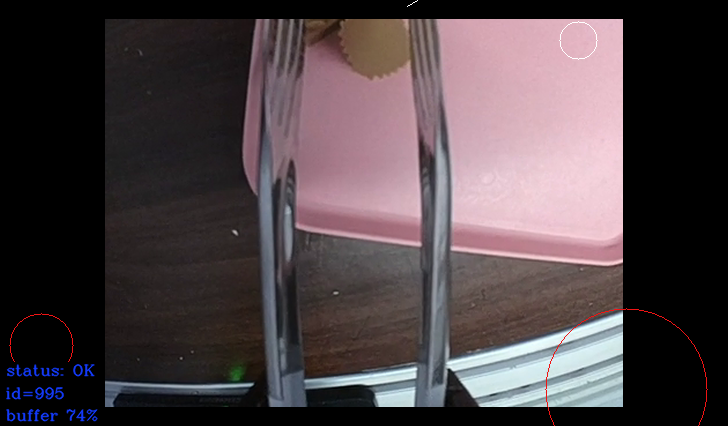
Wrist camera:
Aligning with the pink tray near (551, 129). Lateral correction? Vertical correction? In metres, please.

0.092 m to the right / 0.042 m up

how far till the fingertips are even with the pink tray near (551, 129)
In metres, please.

0.101 m

